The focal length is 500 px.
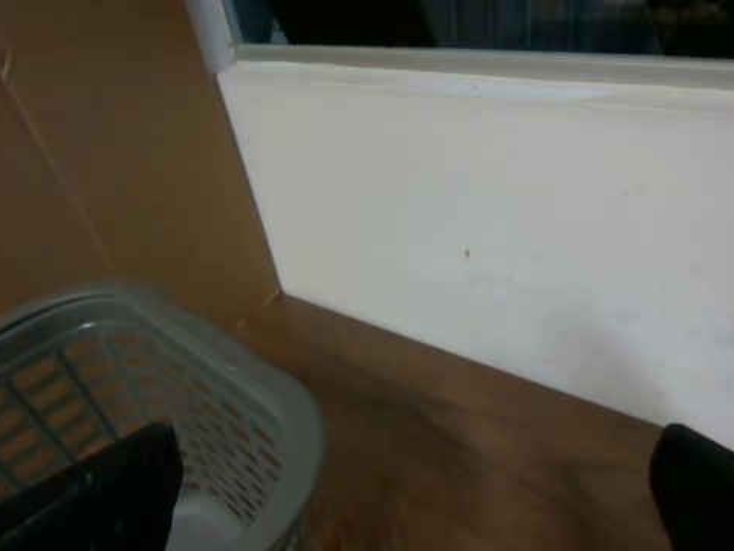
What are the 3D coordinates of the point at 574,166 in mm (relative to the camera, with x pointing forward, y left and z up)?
(436, -189, 100)

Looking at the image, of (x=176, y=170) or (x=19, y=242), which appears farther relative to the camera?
(x=176, y=170)

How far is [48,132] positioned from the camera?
519 mm

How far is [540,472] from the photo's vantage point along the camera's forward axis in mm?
515

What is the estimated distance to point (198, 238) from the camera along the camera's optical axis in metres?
0.691

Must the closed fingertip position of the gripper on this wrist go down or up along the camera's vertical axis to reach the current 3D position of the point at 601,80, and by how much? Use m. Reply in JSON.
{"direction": "up", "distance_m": 0.196}

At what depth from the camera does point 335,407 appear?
24.87 inches

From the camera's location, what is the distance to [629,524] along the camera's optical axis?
454 mm

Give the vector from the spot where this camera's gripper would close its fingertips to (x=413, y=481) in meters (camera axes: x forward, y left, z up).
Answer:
(0.438, -0.043, -0.189)

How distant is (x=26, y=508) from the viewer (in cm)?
6.7

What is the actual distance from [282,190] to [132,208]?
18.8 centimetres

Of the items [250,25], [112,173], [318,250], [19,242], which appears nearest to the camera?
[19,242]

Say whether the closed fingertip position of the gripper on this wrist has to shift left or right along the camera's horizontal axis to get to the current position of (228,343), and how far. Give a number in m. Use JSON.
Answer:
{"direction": "left", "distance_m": 0.096}

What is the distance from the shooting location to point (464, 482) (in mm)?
521

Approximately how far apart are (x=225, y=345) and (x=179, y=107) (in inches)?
16.05

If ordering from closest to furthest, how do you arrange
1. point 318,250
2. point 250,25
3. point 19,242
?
1. point 19,242
2. point 250,25
3. point 318,250

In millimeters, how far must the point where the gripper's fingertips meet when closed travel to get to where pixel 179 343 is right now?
290

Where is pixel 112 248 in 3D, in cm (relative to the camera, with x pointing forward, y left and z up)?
(60.3, 29.4, 3.1)

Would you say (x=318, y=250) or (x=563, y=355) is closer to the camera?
(x=563, y=355)

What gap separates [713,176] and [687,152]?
0.094 ft

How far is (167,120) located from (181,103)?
0.089ft

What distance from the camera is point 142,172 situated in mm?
607

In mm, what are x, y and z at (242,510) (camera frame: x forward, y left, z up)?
(449, 109, -208)

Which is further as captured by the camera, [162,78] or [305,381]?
[305,381]

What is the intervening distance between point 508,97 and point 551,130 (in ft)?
0.162

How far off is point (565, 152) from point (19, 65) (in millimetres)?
509

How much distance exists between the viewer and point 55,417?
421 millimetres
